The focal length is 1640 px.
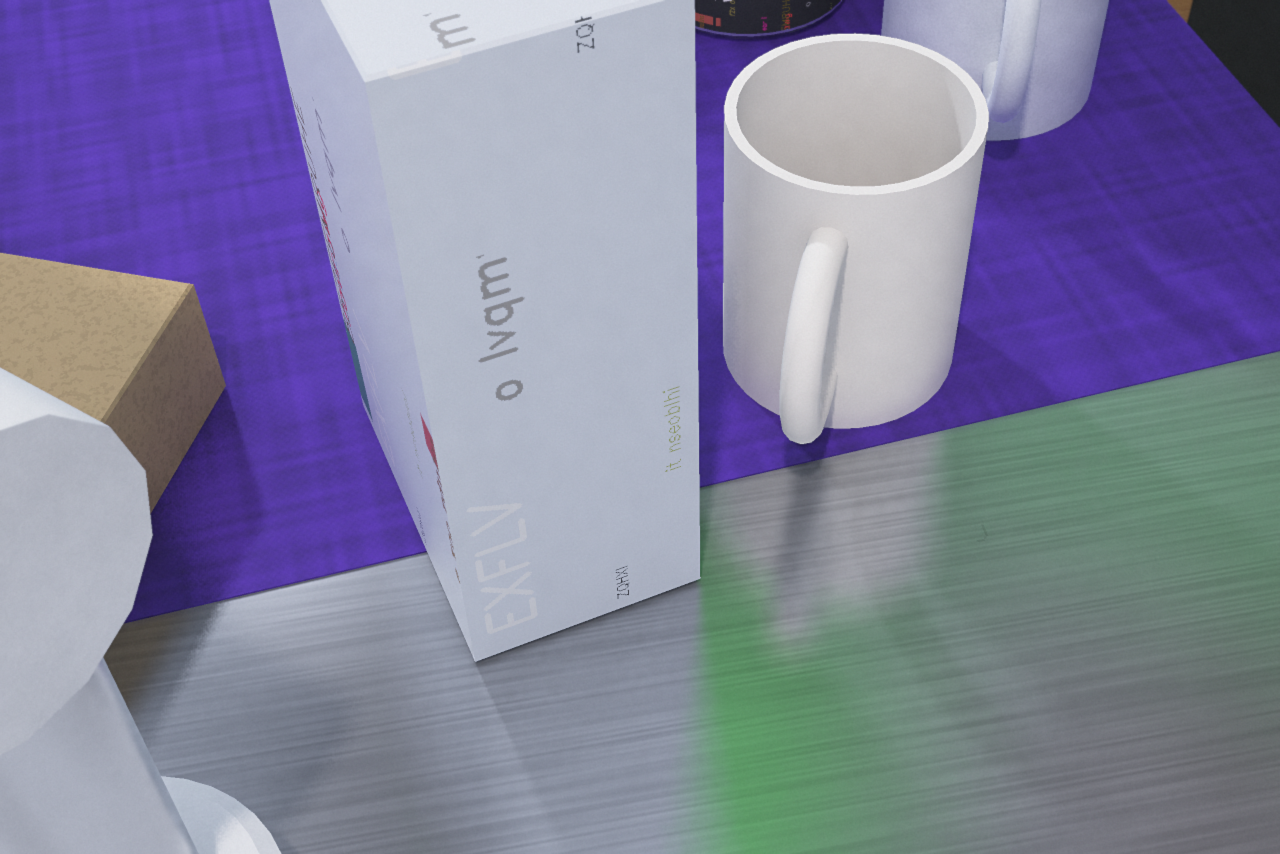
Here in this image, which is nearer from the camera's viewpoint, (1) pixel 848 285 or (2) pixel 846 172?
(1) pixel 848 285

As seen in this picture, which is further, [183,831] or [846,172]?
[846,172]

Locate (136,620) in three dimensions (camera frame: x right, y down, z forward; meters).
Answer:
(-0.129, 0.049, 0.419)

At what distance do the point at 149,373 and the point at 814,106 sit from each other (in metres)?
0.192

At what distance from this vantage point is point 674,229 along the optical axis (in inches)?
13.00

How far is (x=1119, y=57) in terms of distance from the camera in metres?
0.565

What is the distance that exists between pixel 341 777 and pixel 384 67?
0.596ft

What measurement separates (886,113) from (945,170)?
0.057m

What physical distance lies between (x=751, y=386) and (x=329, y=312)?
13.1cm

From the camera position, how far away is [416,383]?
34.0 centimetres

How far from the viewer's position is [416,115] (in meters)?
0.286

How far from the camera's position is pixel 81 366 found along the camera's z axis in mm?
422

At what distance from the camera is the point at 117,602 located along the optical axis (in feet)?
0.789

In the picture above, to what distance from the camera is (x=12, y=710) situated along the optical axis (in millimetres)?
230

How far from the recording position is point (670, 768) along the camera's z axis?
385mm

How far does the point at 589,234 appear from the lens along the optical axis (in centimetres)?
32.2

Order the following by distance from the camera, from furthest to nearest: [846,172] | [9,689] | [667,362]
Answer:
[846,172], [667,362], [9,689]

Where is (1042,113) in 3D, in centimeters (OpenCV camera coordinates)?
(13.1, -10.2, 53.2)

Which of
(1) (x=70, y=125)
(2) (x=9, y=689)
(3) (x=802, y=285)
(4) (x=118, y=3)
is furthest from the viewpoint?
(4) (x=118, y=3)

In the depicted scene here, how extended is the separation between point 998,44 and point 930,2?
2.5 cm

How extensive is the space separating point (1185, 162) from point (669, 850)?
0.292 m

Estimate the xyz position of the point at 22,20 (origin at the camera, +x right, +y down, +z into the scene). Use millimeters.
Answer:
(-227, -149, 602)

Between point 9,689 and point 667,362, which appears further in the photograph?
point 667,362
